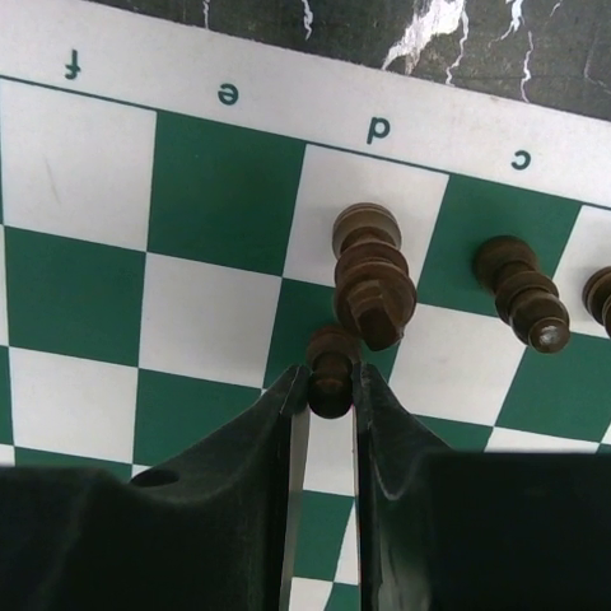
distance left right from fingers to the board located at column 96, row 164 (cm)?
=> Best guess: 5.7 cm left.
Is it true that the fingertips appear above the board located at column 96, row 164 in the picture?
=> No.
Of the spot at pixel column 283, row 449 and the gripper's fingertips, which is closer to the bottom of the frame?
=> The spot at pixel column 283, row 449 is nearer the bottom of the frame than the gripper's fingertips.
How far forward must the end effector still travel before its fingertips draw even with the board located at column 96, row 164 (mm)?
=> 34 mm or so.
